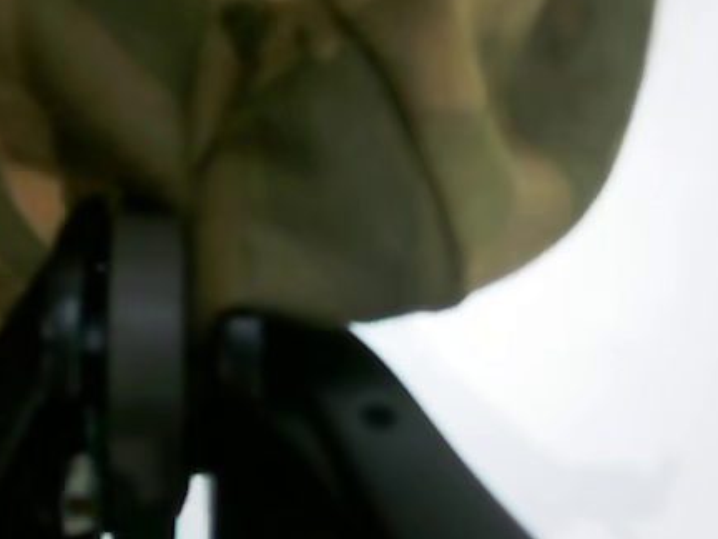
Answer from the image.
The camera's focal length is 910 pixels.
Weighing pixel (137, 356) against pixel (605, 238) for camera distance, the nearer is pixel (137, 356).
Weighing pixel (670, 538) against pixel (637, 270) for camera distance, the nearer is pixel (637, 270).
Weighing pixel (108, 25) against pixel (634, 378) for camera distance, the nearer is pixel (108, 25).
The distance from the camera to pixel (539, 326) is 172 millimeters.
A string stretched from pixel (137, 356) to pixel (670, 538) would measure 146 millimeters.
